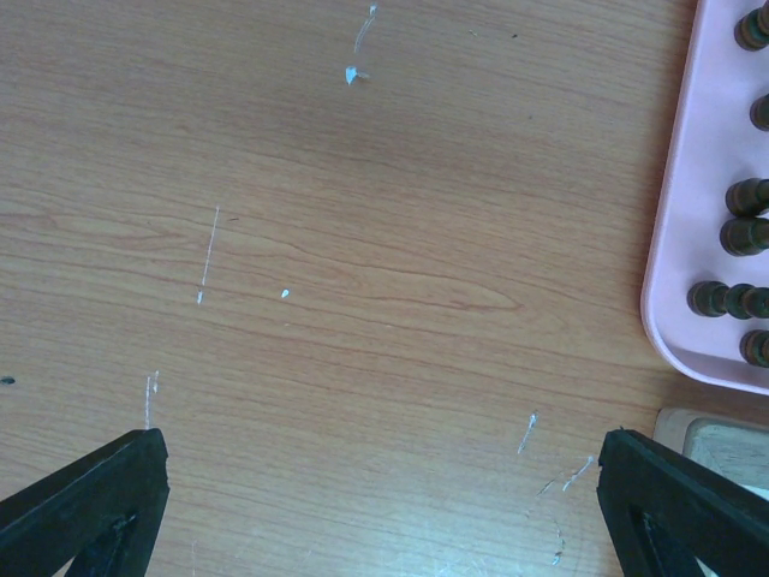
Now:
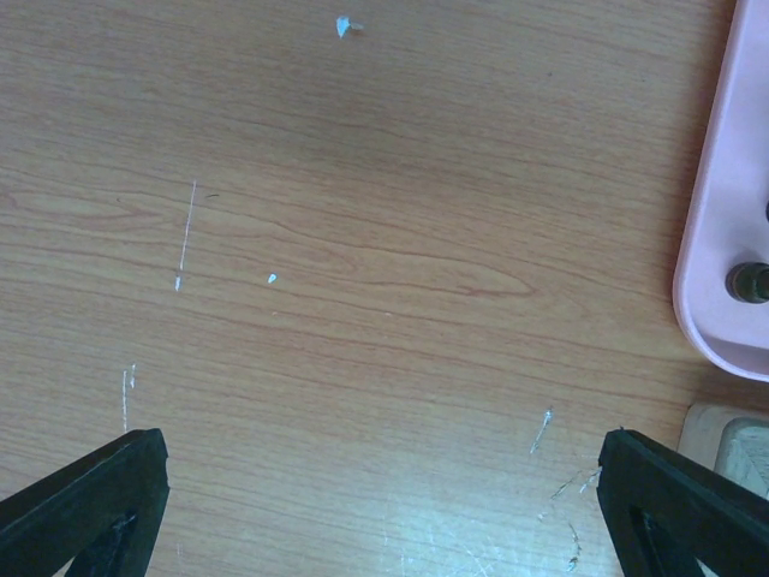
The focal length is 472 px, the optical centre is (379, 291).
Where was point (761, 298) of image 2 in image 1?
[717, 312]
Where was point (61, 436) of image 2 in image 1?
[88, 438]
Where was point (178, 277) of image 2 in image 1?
[200, 291]
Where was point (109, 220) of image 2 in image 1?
[140, 240]
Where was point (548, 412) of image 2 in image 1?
[533, 416]
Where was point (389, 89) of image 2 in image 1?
[391, 129]
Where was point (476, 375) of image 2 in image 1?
[468, 382]
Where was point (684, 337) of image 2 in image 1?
[652, 347]
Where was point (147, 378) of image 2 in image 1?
[169, 383]
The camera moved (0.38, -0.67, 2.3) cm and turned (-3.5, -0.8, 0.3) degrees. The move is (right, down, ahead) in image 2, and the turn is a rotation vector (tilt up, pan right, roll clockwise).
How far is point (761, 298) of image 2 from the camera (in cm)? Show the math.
Match in image 1: (717, 312)
Lens distortion: small
Corrected for the turn = (717, 312) rotated by (3.5, 0.8, -0.3) degrees = (727, 281)
Shift in x = 727 - 761 = -34 px
Pixels from centre = 727 - 379 = 348 px
Depth = (focal length * move right - pixels from centre * move ahead) / shift = (472 * 0.38 - 348 * 2.3) / (-34) = (179.36 - 800.4) / (-34) = -621.04 / (-34) = 18.3 cm
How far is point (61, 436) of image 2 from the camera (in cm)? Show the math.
Match in image 1: (88, 438)
Lens distortion: small
Corrected for the turn = (88, 438) rotated by (3.5, 0.8, -0.3) degrees = (102, 407)
Shift in x = 102 - 61 = 41 px
Pixels from centre = 102 - 379 = -277 px
Depth = (focal length * move right - pixels from centre * move ahead) / shift = (472 * 0.38 - (-277) * 2.3) / 41 = (179.36 - (-637.1)) / 41 = 816.46 / 41 = 19.9 cm
